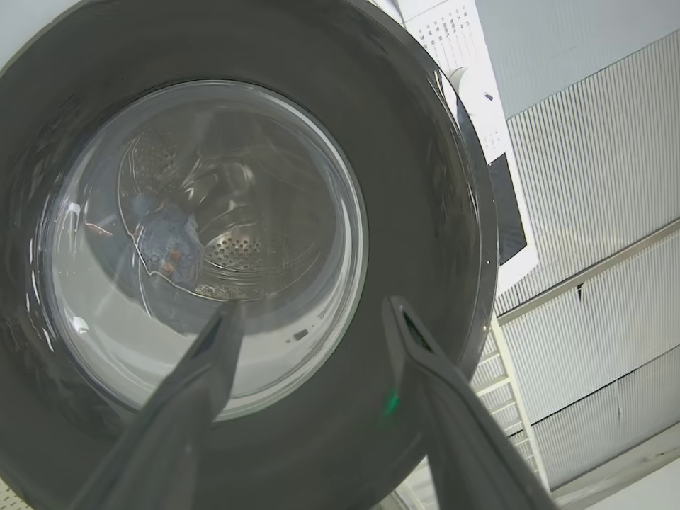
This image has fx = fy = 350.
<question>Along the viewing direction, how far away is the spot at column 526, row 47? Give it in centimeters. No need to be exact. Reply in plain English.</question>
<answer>The spot at column 526, row 47 has a depth from the camera of 109 cm.</answer>
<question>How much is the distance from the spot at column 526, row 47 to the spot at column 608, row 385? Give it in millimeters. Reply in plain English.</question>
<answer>The distance separating the spot at column 526, row 47 and the spot at column 608, row 385 is roughly 1698 mm.</answer>
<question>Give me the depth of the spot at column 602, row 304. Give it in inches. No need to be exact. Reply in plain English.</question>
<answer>The depth of the spot at column 602, row 304 is 65 in.</answer>
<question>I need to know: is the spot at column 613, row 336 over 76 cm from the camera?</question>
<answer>yes</answer>
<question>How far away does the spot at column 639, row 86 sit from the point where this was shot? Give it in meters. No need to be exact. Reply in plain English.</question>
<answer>From the lens, the spot at column 639, row 86 is about 1.24 m away.</answer>
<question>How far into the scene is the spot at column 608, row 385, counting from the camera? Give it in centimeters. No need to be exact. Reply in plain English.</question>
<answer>The spot at column 608, row 385 is at a depth of 180 cm.</answer>
